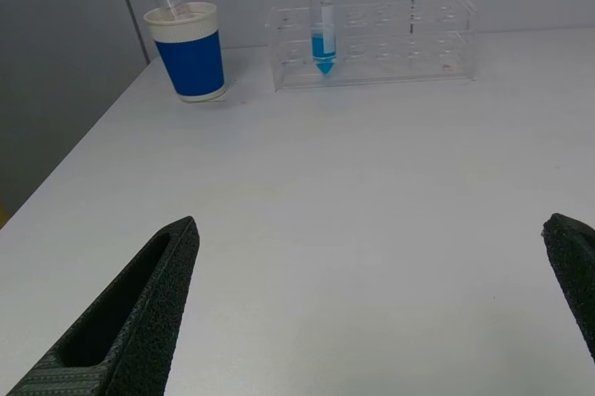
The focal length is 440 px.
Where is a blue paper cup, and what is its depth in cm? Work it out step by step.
Location: (187, 36)
Edges: (162, 58), (220, 46)
Apparent span = √((220 − 162)² + (58 − 46)²) = 59 px
Actual span ≈ 6.6 cm
Distance from the camera = focal length × actual span / apparent span = 440 × 6.6 / 59 = 49.2 cm
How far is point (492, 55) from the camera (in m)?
0.578
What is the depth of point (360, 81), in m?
0.532
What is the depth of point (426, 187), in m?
0.361
